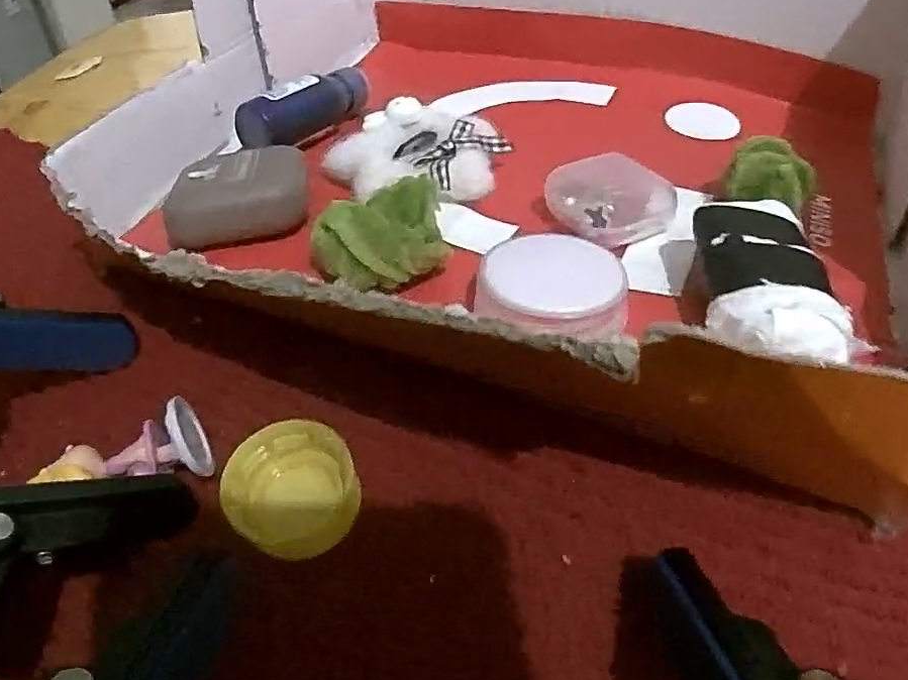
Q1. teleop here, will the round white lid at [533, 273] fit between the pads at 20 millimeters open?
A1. No.

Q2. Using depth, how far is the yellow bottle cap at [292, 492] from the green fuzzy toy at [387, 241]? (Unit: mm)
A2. That's roughly 72 millimeters.

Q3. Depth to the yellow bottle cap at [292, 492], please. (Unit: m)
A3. Looks like 0.134 meters.

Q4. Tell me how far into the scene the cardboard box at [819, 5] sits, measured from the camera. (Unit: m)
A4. Close to 0.184 meters.

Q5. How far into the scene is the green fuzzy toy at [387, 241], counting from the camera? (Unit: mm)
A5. That's 163 millimeters.

